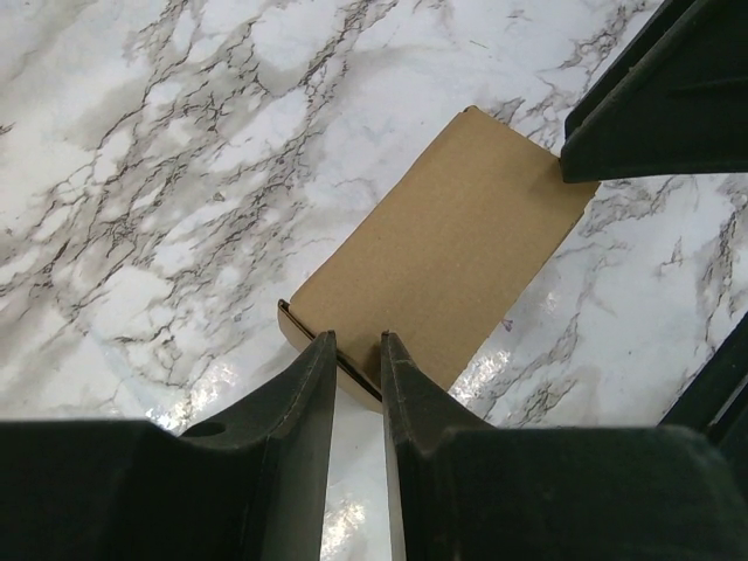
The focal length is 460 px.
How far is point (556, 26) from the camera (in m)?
0.324
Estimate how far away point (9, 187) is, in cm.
24.3
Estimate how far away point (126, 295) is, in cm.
24.2
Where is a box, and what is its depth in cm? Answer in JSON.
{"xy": [435, 268], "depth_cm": 15.9}
